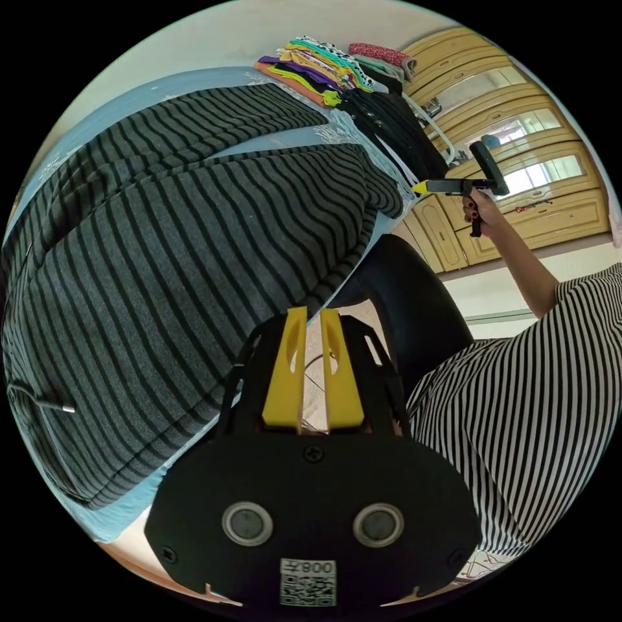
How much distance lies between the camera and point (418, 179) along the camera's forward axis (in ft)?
1.914

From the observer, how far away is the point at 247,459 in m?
0.044

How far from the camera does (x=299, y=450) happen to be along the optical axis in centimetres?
4.8

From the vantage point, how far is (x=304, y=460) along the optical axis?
1.78 inches

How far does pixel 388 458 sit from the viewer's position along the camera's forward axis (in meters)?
0.045

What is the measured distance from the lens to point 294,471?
1.68 inches

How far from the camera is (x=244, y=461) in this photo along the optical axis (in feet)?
0.143
